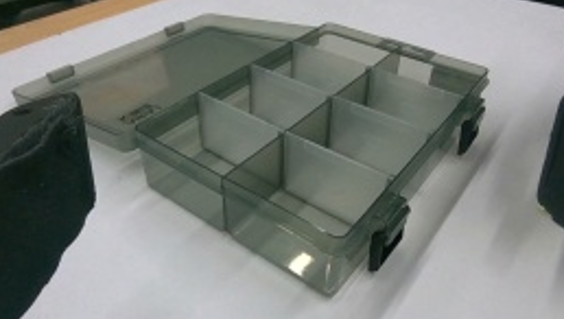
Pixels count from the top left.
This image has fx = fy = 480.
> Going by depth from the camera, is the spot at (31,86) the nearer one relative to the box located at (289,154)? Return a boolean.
false
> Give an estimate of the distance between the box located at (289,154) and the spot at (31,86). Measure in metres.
approximately 0.22 metres
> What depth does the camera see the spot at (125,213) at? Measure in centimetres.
approximately 26 centimetres
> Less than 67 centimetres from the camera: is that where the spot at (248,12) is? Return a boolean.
true
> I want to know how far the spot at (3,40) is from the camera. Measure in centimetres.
approximately 47 centimetres
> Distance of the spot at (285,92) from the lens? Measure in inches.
approximately 12 inches
